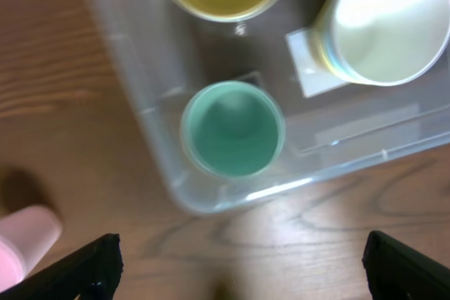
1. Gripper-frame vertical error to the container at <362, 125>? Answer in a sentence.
The TCP, moving up or down in the gripper's own frame to center on the container at <362, 125>, needs to go 4.2 centimeters down.
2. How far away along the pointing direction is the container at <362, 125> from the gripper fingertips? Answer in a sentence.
For the fingertips to be even with the container at <362, 125>, the arm must advance 23.1 centimeters.
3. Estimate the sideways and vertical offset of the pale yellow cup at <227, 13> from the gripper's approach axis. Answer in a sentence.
The alignment correction needed for the pale yellow cup at <227, 13> in the gripper's frame is 0.8 centimeters to the left and 7.6 centimeters up.
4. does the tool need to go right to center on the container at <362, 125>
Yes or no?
yes
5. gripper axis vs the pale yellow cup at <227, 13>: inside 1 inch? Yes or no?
no
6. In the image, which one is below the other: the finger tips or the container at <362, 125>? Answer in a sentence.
The finger tips appear below the container at <362, 125> in the image.
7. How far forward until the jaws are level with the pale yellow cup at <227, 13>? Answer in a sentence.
The forward offset of the pale yellow cup at <227, 13> from the gripper's fingertips along the gripper's axis is 19.0 centimeters.
